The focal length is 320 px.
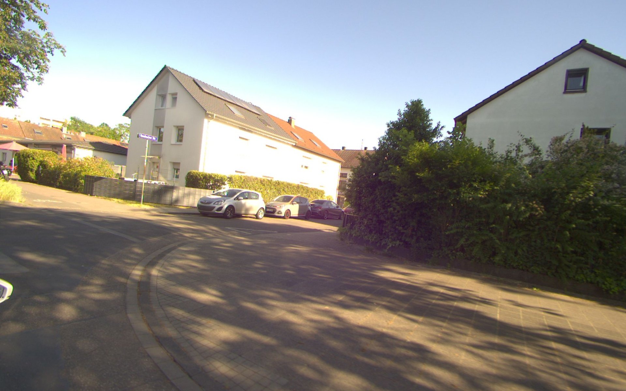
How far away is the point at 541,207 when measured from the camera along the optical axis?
683cm

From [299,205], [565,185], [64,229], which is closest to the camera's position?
[565,185]

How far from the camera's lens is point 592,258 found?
260 inches

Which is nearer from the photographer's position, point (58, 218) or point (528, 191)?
point (528, 191)

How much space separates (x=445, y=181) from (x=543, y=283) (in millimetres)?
2955

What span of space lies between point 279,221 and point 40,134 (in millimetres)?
74045

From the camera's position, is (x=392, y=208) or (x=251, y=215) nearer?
(x=392, y=208)

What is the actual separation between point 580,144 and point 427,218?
3.63 metres

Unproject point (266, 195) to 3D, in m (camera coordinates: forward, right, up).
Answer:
(22.93, -3.42, 0.58)

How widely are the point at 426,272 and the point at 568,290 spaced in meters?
2.89

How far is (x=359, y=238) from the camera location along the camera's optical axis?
10.4m

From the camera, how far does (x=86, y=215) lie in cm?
1068

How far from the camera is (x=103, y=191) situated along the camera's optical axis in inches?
685

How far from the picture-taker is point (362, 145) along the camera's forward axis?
54765 mm

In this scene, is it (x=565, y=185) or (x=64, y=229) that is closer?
(x=565, y=185)

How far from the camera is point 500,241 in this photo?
24.9 feet

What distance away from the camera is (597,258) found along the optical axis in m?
6.67

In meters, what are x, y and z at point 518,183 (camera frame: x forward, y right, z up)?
(7.45, 4.72, 0.46)

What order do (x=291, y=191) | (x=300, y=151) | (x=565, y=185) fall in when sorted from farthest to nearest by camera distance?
(x=300, y=151) → (x=291, y=191) → (x=565, y=185)

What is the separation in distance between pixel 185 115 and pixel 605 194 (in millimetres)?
24875

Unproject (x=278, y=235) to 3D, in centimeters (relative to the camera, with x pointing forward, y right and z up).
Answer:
(1185, -134, -112)

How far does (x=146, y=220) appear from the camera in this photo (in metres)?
11.3

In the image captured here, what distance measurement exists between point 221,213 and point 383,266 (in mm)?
9286
